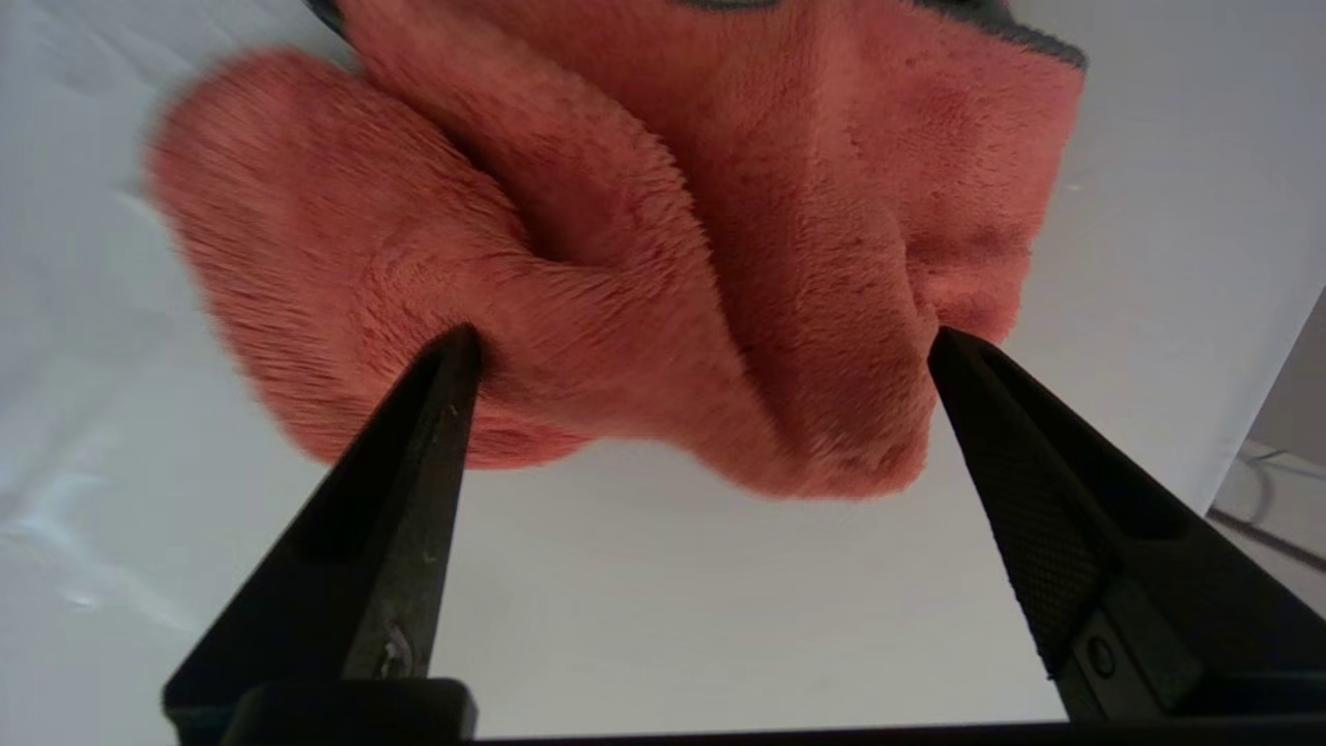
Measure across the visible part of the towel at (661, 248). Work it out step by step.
Actual size ≈ 17.4 cm
Edge pixels: (181, 248), (1029, 248)
Size in the image = 1029 - 181 = 848 px
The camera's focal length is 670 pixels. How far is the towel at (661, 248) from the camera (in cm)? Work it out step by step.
Distance = focal length × actual size / size in the image = 670 × 17.4 / 848 = 13.7 cm
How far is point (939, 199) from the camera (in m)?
0.14
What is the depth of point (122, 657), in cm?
16.7
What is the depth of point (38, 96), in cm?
12.6
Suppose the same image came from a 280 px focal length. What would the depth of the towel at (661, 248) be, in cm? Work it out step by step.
Distance = focal length × actual size / size in the image = 280 × 17.4 / 848 = 5.7 cm
